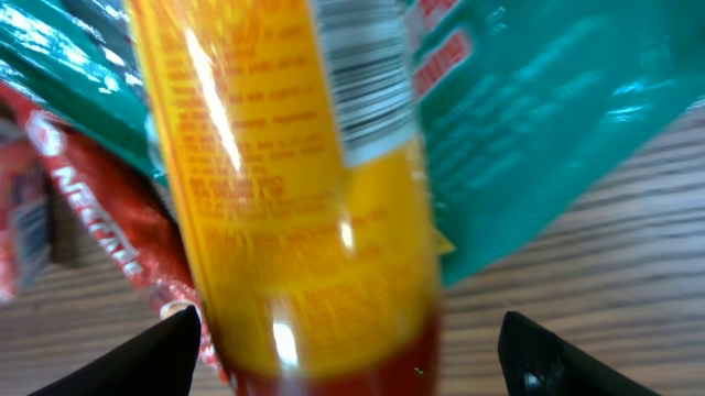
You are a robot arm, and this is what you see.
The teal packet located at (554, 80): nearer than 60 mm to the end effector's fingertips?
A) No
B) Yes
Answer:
A
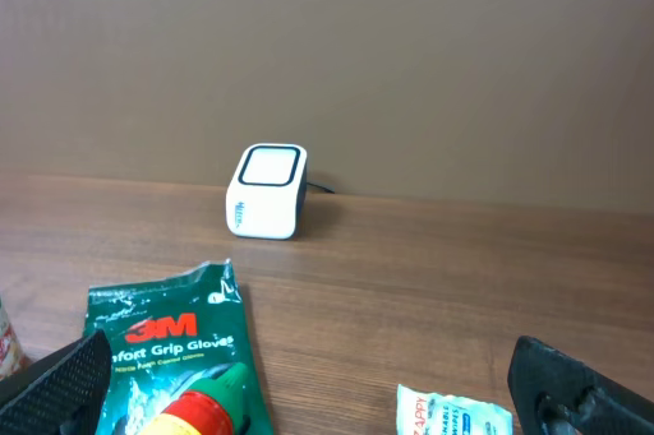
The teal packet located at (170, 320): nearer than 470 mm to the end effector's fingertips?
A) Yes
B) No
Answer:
A
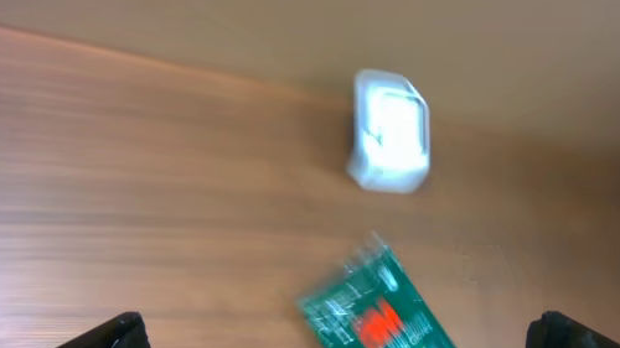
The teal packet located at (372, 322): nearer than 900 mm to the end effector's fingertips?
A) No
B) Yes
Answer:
B
